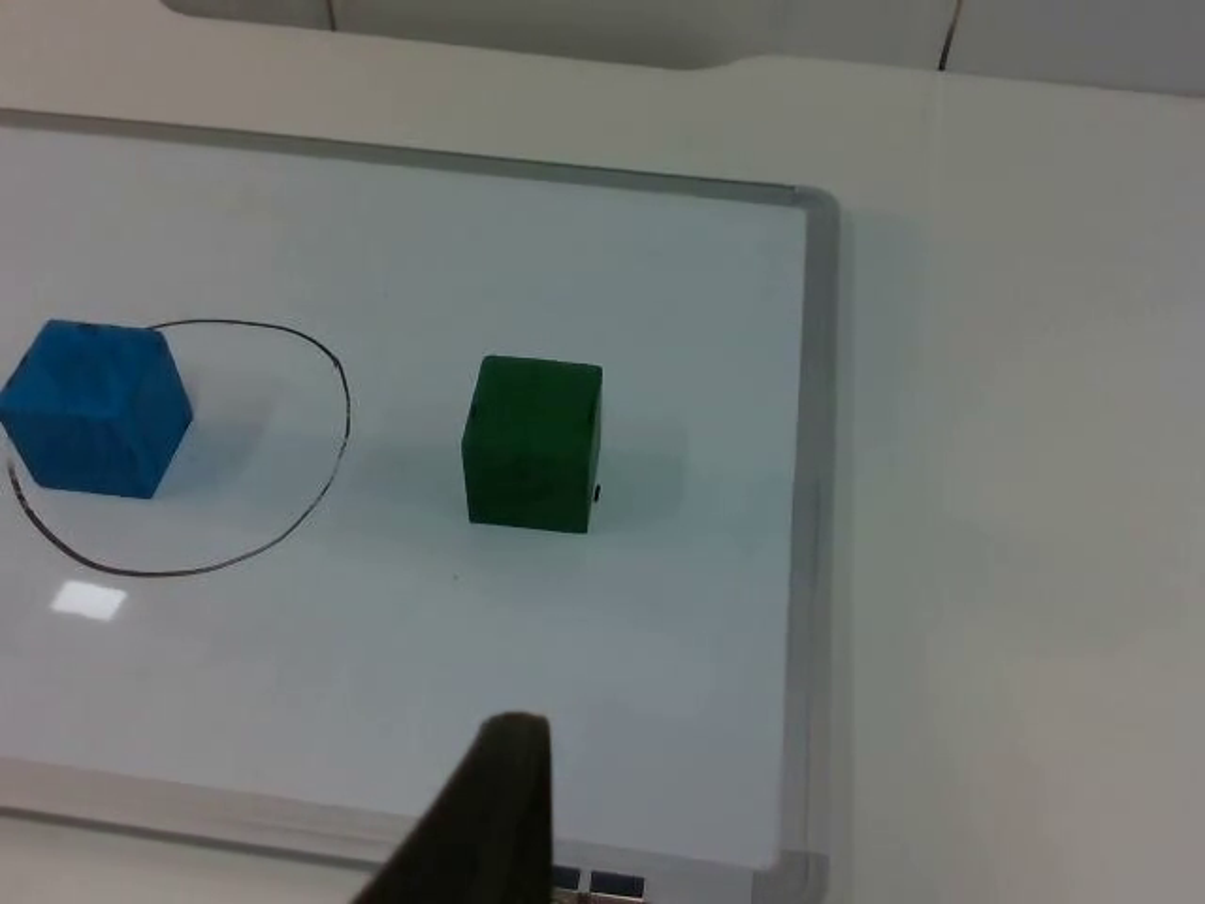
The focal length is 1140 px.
For someone standing behind the camera and looking the same way, is the blue cube at [95, 403] to their left or right?
[1] right
[2] left
=> [2] left
Would moving the blue cube at [95, 403] rightward in the camera view bring it horizontally closer to the green cube at [530, 447]?
[1] yes
[2] no
=> [1] yes
